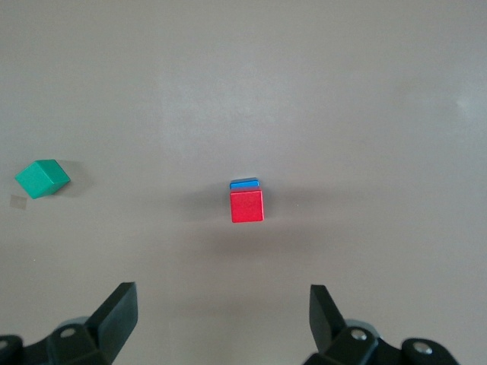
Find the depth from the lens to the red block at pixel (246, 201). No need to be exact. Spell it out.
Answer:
four hundred fifty-seven millimetres
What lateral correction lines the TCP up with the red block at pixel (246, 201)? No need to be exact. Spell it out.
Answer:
fifteen millimetres to the right
